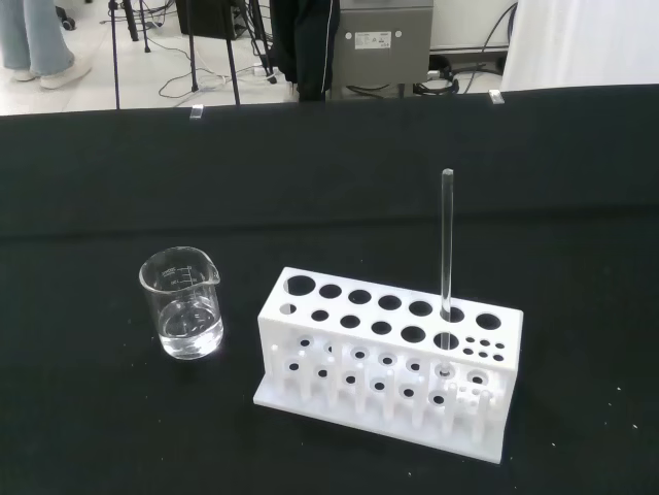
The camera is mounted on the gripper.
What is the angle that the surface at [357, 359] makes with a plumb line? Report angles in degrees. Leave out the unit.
3

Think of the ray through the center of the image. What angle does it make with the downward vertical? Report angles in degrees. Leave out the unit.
50

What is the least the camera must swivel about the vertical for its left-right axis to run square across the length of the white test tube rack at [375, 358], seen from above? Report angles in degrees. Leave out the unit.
71

